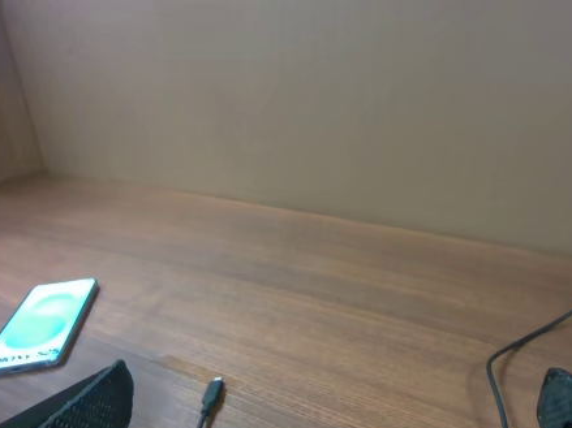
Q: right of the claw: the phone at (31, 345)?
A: No.
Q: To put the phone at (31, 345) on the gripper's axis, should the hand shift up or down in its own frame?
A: Down.
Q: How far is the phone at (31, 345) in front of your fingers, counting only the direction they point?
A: 23.4 centimetres.
